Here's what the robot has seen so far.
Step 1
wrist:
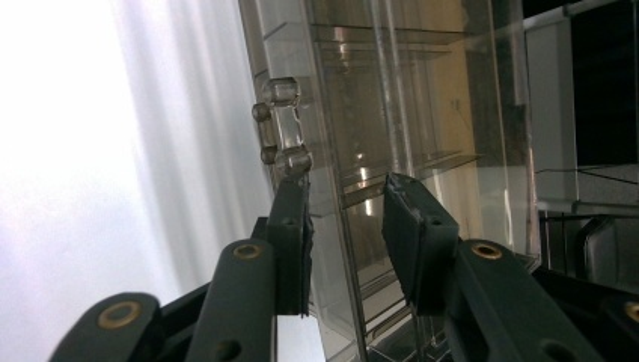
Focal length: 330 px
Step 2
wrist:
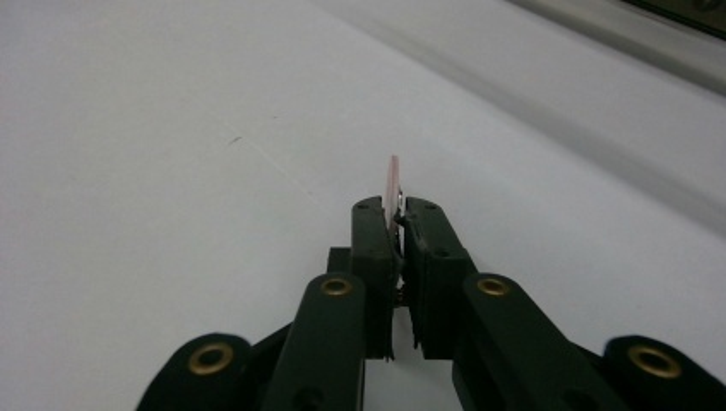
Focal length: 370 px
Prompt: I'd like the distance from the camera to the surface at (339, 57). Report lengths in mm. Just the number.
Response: 178

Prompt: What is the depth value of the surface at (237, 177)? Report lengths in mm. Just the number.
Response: 144

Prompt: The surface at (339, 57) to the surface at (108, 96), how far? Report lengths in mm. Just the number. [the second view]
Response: 108

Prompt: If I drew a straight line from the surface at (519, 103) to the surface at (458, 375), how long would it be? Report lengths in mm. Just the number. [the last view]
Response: 124

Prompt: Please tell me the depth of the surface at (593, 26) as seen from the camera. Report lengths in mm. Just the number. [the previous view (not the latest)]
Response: 1231

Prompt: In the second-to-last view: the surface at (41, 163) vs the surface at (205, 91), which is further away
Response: surface at (205, 91)

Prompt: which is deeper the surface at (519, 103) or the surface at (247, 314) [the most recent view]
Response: surface at (519, 103)

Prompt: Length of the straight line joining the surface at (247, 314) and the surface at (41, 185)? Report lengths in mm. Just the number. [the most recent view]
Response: 103

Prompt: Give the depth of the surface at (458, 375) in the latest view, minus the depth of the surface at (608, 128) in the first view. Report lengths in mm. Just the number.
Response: -1278

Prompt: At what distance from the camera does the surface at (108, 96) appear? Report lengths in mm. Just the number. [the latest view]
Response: 169

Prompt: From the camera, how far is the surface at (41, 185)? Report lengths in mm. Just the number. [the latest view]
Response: 145

